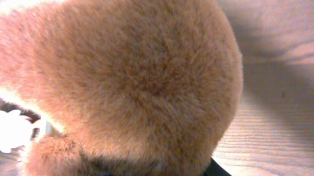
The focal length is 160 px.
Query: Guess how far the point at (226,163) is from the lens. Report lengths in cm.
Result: It's about 25.7 cm away.
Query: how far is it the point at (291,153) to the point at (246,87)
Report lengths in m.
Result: 0.119 m or so.
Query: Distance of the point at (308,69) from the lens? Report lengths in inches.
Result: That's 10.4 in.
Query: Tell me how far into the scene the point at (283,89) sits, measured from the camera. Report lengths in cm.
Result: Close to 26.3 cm.
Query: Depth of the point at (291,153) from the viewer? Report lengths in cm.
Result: Approximately 24.6 cm.
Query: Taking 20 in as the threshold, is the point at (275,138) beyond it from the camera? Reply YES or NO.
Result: NO.
